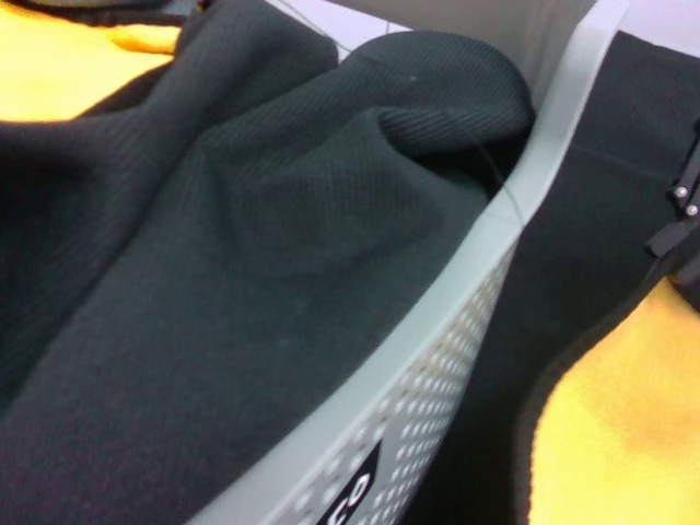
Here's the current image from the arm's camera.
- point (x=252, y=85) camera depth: 13.9 centimeters
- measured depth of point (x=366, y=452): 16.1 centimeters
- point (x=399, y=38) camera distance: 18.2 centimeters
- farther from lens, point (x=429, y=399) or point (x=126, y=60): Point (x=126, y=60)
